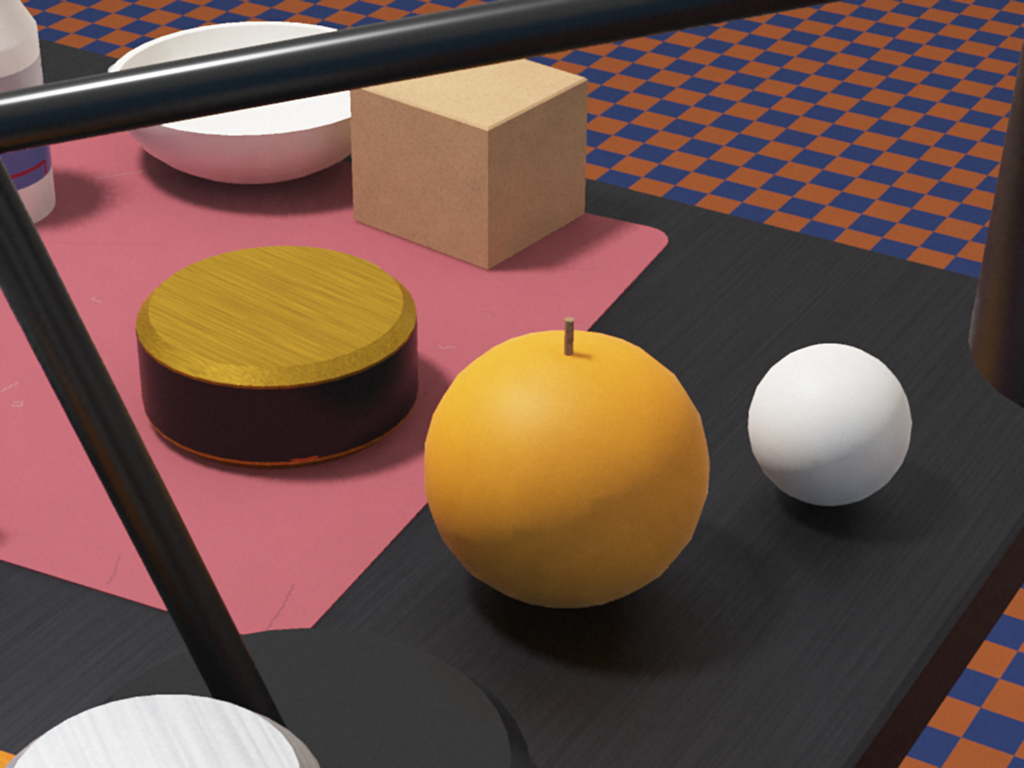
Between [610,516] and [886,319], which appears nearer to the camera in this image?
[610,516]

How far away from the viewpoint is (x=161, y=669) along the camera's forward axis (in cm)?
55.7

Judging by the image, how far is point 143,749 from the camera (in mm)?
351

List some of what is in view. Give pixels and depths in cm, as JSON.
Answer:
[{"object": "box", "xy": [471, 158], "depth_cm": 76.0}]

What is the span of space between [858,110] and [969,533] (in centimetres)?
193.7

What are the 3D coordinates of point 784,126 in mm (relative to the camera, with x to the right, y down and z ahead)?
(301, -285, 2491)

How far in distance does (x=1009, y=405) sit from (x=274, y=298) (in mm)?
230

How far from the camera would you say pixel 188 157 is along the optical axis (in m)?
0.806

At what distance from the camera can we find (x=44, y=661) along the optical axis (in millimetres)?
588

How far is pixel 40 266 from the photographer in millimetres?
456

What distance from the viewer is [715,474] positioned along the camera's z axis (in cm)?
66.8

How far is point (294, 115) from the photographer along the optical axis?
2.882 ft

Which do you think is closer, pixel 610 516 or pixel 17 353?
pixel 610 516

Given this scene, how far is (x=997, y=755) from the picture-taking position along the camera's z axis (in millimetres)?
1570

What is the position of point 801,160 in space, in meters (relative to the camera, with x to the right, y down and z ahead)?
(0.310, -0.240, 2.414)

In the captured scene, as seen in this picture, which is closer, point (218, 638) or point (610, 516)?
point (218, 638)

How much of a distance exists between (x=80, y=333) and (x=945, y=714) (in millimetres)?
1235

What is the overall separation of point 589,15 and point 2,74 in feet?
1.292
